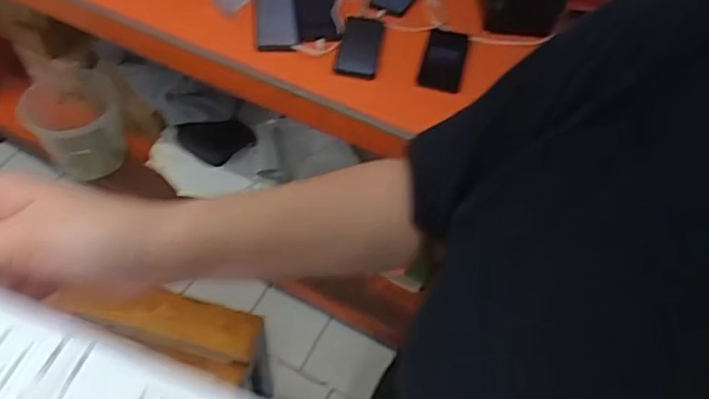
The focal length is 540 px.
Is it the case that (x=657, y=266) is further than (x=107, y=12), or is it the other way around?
(x=107, y=12)

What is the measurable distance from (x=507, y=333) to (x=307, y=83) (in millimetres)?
644

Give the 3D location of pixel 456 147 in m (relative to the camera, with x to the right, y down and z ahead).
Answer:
(0.069, -0.035, 0.374)

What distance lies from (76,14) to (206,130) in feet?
1.744

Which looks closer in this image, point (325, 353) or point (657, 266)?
point (657, 266)

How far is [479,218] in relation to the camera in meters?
0.321

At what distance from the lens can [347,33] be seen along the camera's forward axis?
952 millimetres

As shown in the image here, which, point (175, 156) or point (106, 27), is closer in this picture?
point (106, 27)

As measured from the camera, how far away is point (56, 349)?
24.5 centimetres

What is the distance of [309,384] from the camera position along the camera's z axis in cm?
136.4

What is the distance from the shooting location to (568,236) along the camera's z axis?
321 mm

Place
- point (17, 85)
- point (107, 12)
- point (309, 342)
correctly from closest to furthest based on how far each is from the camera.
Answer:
point (107, 12), point (309, 342), point (17, 85)

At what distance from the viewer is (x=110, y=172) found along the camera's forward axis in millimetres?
1525

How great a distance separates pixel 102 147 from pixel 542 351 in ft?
4.715

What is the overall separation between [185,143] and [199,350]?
70.2 centimetres

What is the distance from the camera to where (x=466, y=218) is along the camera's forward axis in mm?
321

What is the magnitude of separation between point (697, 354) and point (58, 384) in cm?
33.4

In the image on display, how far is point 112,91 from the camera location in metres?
1.484

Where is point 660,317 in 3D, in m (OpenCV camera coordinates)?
(0.172, 0.067, 0.318)

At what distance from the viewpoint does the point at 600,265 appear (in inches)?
12.67

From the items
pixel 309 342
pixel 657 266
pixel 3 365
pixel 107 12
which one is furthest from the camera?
pixel 309 342

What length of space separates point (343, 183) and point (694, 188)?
0.207m

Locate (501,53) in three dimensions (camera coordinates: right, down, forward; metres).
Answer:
(0.253, -0.252, 0.958)
